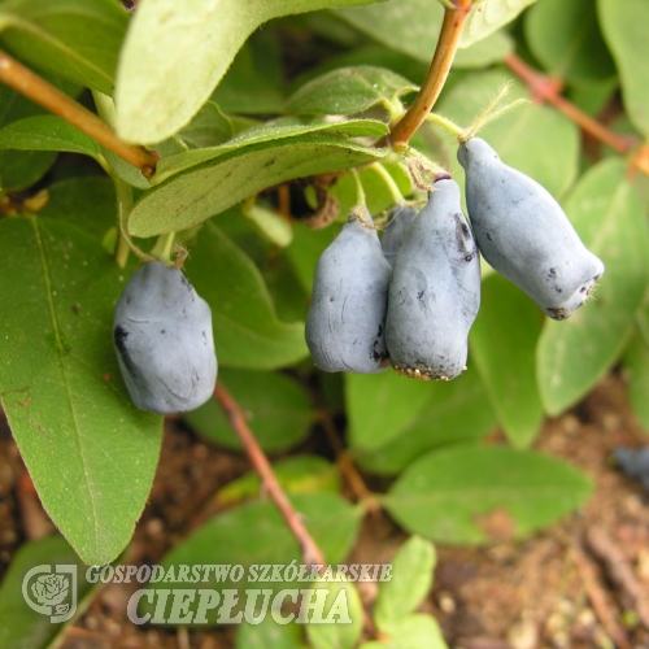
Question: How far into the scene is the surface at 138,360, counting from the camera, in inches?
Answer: 5.2in

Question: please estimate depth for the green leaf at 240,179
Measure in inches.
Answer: 5.2in

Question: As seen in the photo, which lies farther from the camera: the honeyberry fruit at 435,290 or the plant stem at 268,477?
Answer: the plant stem

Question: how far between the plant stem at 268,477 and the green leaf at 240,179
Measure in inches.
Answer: 2.7in

